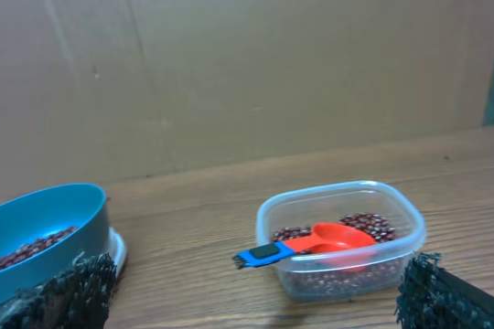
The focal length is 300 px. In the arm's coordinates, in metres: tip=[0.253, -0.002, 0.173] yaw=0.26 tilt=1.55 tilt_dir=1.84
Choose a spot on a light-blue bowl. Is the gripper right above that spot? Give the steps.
Light-blue bowl: pixel (65, 206)
Spot straight below the gripper: below the picture
Gap right in the picture: about -0.287 m
Gap up in the picture: about 0.259 m
Picture right, in the arm's axes = (cos(yaw), sin(yaw)) = (cos(0.26), sin(0.26)) = (0.966, 0.257)
Picture up, in the arm's axes = (-sin(yaw), cos(yaw)) = (-0.257, 0.966)
Move = gap right * picture right + gap up * picture up = -0.287 * (0.966, 0.257) + 0.259 * (-0.257, 0.966) = (-0.344, 0.176) m
Goal = tip + move = (0.253, -0.002) + (-0.344, 0.176) = (-0.091, 0.174) m
Length of the move = sqrt((-0.344)^2 + 0.176^2) = 0.386 m
Lined up (within 0.02 m)? 0.386 >= 0.02, so no
